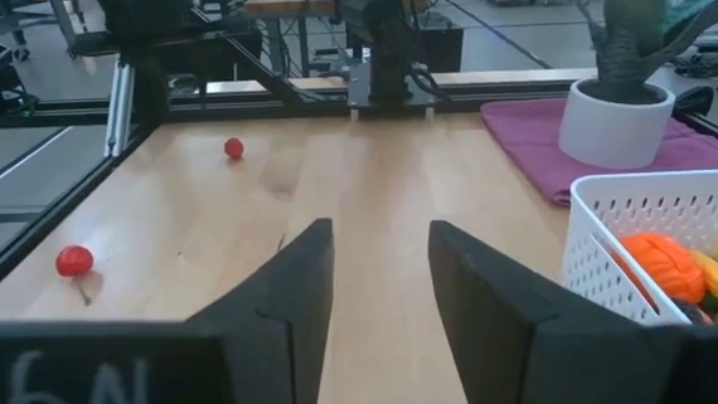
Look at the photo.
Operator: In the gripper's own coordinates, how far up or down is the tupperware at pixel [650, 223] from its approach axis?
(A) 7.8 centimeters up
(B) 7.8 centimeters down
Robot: (B) 7.8 centimeters down
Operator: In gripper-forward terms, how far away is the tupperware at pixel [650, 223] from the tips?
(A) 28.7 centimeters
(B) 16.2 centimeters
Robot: (B) 16.2 centimeters
